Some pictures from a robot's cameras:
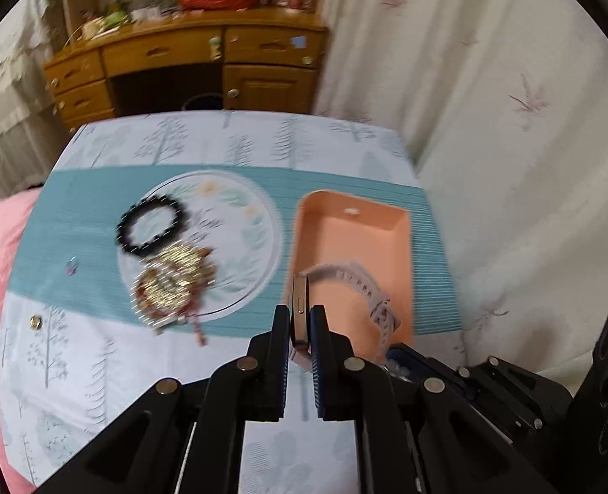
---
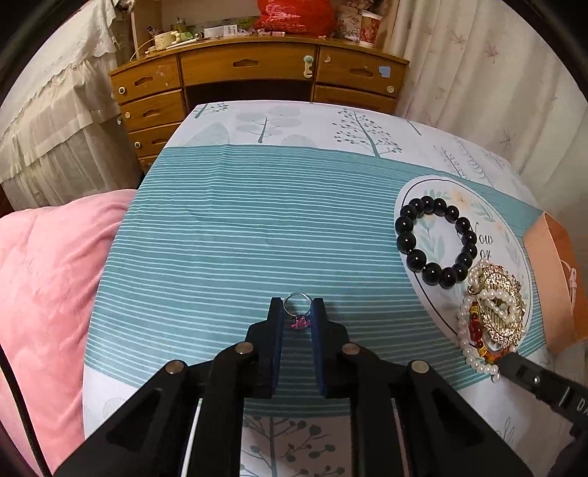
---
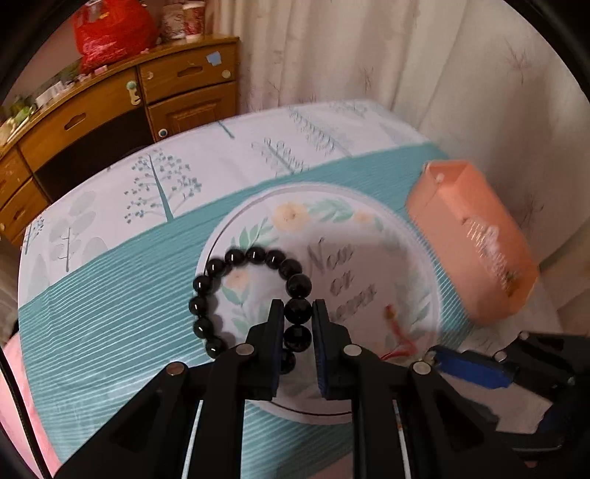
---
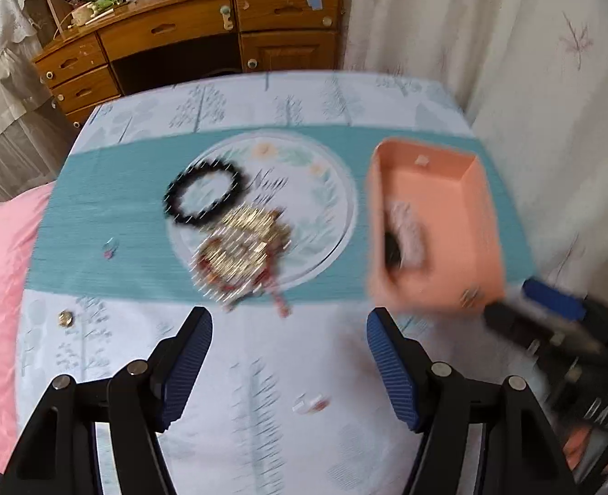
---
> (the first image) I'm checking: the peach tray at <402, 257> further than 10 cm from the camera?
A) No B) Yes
B
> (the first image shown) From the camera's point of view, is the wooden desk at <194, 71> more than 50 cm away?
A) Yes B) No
A
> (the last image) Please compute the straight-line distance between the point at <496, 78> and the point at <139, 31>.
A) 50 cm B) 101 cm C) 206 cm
B
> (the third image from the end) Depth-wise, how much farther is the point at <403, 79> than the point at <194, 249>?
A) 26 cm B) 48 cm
B
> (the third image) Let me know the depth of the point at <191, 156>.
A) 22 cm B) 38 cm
A
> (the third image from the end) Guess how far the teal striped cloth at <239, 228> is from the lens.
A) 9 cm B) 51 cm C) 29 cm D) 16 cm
D
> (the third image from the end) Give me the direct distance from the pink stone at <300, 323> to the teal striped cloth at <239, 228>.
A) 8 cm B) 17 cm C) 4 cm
A
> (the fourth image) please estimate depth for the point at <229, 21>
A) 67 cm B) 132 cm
A
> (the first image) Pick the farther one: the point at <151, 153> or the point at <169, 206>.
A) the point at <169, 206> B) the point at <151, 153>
B
